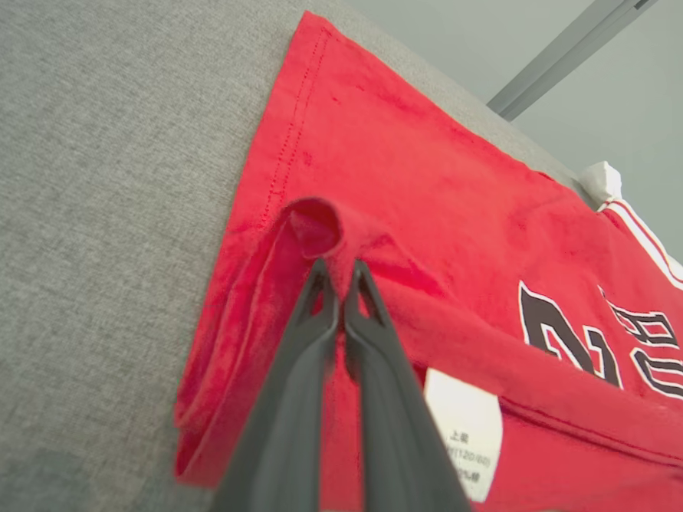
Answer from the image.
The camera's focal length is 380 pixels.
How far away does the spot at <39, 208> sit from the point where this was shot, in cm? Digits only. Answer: 10
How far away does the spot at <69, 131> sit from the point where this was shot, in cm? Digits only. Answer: 11
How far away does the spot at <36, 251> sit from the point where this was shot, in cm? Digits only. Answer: 9
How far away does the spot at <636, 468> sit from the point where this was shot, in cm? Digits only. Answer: 15
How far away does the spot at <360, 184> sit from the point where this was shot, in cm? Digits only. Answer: 16
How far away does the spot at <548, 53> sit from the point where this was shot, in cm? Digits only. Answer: 54
